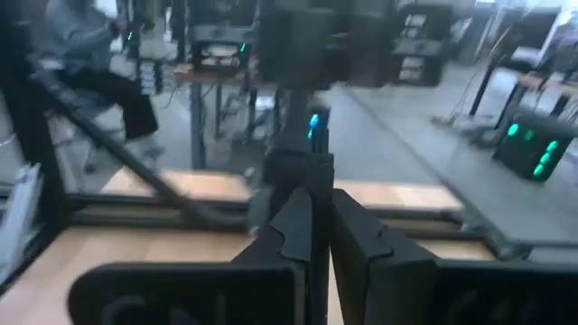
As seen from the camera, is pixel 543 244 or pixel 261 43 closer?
pixel 261 43

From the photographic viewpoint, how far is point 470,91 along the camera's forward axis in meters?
3.924

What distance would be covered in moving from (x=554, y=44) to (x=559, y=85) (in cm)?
50.0

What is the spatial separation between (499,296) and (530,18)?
13.476 ft

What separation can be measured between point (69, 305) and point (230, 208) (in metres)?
0.494

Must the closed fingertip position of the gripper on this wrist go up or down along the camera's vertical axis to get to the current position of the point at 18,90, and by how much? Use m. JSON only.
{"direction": "up", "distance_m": 0.108}

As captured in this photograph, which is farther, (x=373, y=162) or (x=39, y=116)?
(x=373, y=162)

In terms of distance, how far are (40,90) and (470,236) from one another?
0.712m

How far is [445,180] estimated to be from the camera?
2.600 meters

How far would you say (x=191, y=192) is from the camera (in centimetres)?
57.3

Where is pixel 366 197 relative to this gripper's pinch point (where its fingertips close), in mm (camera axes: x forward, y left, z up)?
(512, -155, -58)

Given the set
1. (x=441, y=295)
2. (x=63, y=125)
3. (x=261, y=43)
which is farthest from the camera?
(x=63, y=125)

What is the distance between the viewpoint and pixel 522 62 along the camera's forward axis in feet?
10.089

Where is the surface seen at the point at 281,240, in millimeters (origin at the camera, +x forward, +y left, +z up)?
(68, 2, -18)

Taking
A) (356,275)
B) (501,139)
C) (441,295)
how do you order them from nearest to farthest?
(441,295) < (356,275) < (501,139)

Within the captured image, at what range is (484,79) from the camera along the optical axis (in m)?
3.745

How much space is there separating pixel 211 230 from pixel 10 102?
32.2cm

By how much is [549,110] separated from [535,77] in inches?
21.43

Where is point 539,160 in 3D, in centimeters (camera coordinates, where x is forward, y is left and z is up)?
(268.3, -233.9, 0.8)

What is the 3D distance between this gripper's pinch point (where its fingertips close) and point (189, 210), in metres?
0.414

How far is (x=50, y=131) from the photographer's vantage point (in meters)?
0.405

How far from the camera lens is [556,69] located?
285.3cm

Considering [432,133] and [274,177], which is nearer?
[274,177]

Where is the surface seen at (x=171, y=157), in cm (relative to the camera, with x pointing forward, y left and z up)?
(215.4, 86.7, 2.7)

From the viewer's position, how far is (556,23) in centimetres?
282.7

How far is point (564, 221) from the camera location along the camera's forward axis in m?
2.219

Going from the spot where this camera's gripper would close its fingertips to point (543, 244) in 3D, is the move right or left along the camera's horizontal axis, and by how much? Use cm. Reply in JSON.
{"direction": "right", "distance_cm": 169.5}
